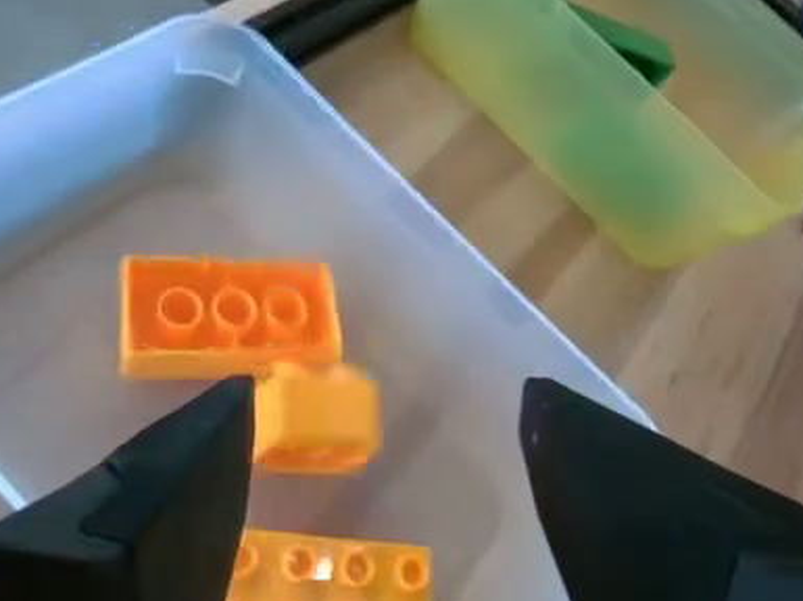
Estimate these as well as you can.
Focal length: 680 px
**The orange block at column 220, row 316 lands on which side, right or left, if the image is flipped side-to-side?**
Right.

**If the orange block at column 220, row 316 were knocked straight sideways toward the farther of the photo's left and right edges, which edge would it head for, right or left?**
Right.

**Splitting the picture with one vertical line so the yellow-orange block at column 318, row 403 and the green block at column 647, row 51 land on different sides, which side gets the yellow-orange block at column 318, row 403: right or left?**
Left.

**Suppose you list the objects from nearest to farthest relative to the camera. Is the yellow-orange block at column 318, row 403 listed later than the green block at column 647, row 51?**
No.

**With left and right reversed by mistake, which of the green block at column 647, row 51 or the yellow-orange block at column 318, row 403 would be picked as 'the one on the right'?**
The yellow-orange block.

